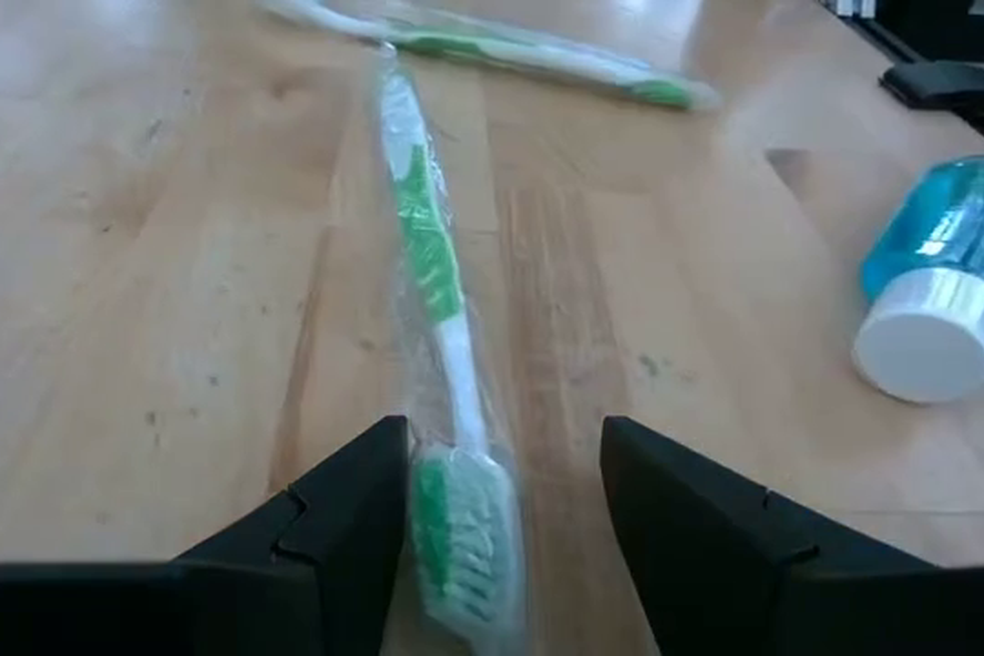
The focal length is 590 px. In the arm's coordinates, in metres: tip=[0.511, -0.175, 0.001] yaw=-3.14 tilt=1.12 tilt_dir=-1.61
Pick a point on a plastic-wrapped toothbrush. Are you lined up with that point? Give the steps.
Plastic-wrapped toothbrush: at (483, 42)
Going straight down, the gripper lands at: (500, 436)
Gap right in the image ≈ 0.002 m
Gap up in the image ≈ 0.172 m
Image right, in the arm's axes = (cos(yaw), sin(yaw)) = (cos(-3.14), sin(-3.14)) = (-1.000, -0.002)
Image up, in the arm's axes = (-sin(yaw), cos(yaw)) = (0.002, -1.000)
Move = gap right × image right + gap up × image up = 0.002 × (-1.000, -0.002) + 0.172 × (0.002, -1.000) = (-0.002, -0.172) m
New position = tip + move = (0.511, -0.175) + (-0.002, -0.172) = (0.509, -0.347) m
Length of the move = √((-0.002)² + (-0.172)²) = 0.172 m
Lined up (within 0.02 m)? 0.172 ≥ 0.02, so no
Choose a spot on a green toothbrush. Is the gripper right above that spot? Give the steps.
Green toothbrush: at (463, 500)
Going straight down, the gripper lands at: (500, 436)
Gap right in the image ≈ -0.008 m
Gap up in the image ≈ -0.017 m
Image right, in the arm's axes = (cos(yaw), sin(yaw)) = (cos(-3.14), sin(-3.14)) = (-1.000, -0.002)
Image up, in the arm's axes = (-sin(yaw), cos(yaw)) = (0.002, -1.000)
Move = gap right × image right + gap up × image up = -0.008 × (-1.000, -0.002) + (-0.017) × (0.002, -1.000) = (0.008, 0.017) m
New position = tip + move = (0.511, -0.175) + (0.008, 0.017) = (0.519, -0.158) m
Length of the move = √(0.008² + 0.017²) = 0.019 m
Lined up (within 0.02 m)? 0.019 < 0.02, so yes
